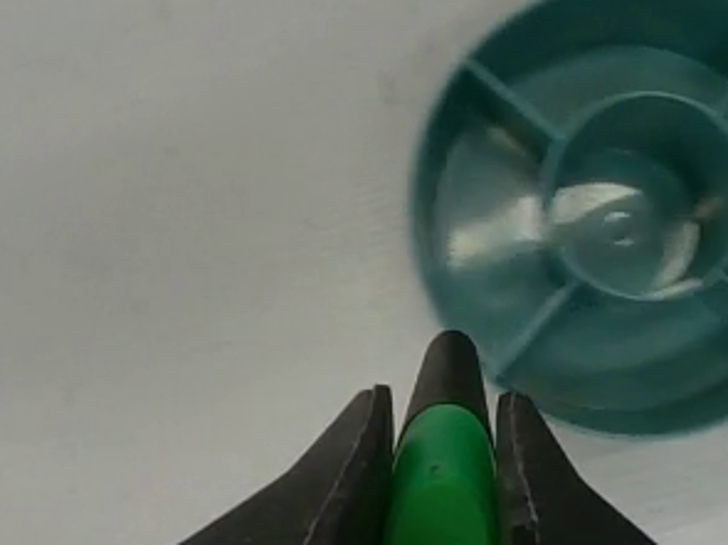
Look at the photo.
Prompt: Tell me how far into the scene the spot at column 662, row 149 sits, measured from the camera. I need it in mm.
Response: 341 mm

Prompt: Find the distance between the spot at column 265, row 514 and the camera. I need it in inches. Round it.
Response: 4 in

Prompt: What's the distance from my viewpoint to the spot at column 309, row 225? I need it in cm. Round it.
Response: 42 cm

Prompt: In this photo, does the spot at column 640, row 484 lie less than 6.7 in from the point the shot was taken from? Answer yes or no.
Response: no

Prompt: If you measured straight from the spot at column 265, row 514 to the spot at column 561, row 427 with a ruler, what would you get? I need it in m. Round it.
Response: 0.31 m

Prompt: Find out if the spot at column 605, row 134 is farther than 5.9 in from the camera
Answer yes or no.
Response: yes

